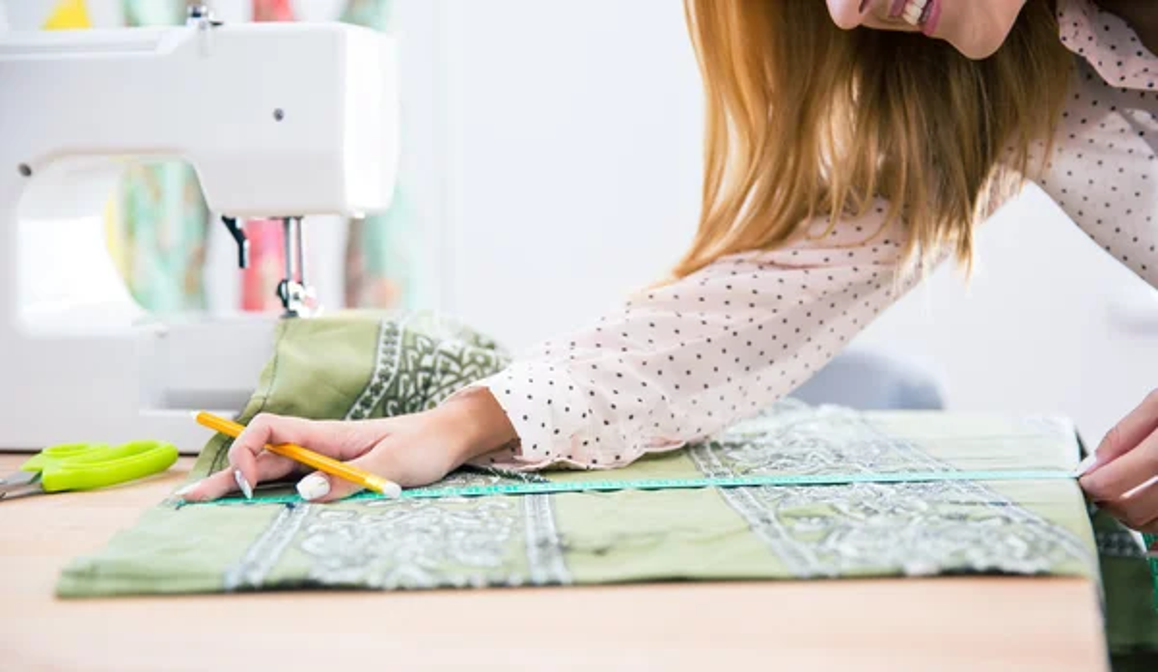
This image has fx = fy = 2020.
the teal measuring tape @ 668,485 camera depth: 1.3m
3D distance between the yellow pencil @ 307,458 and the teal measuring tape @ 668,485: 0.2m
